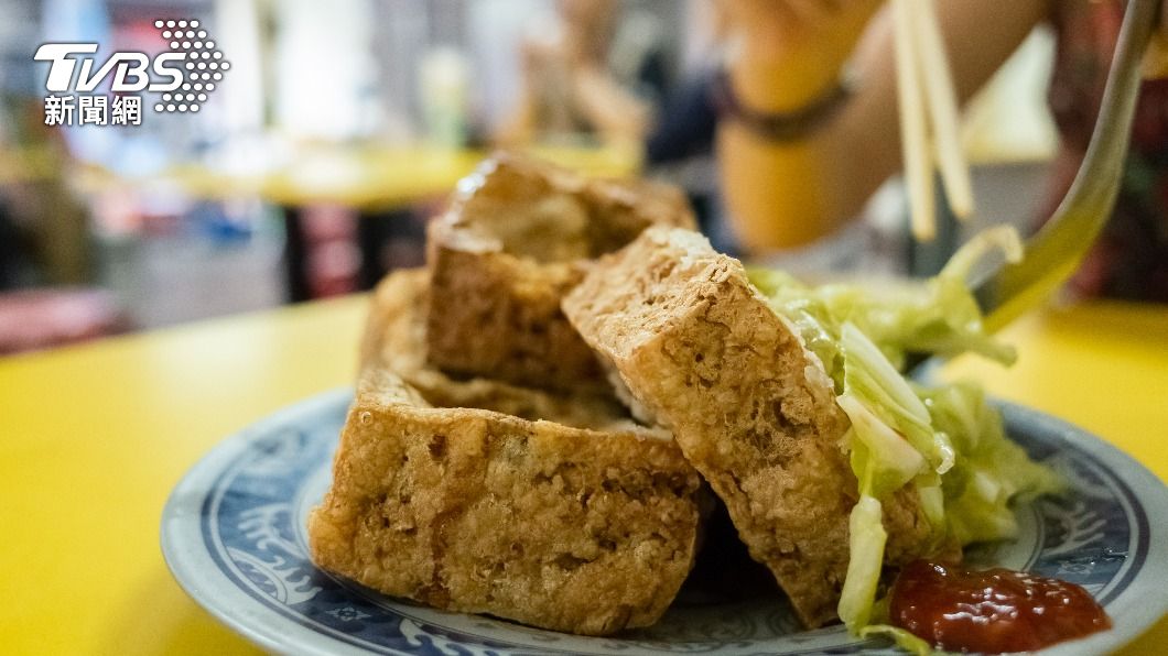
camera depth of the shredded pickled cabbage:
0.208 metres
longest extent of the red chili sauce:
0.031 metres
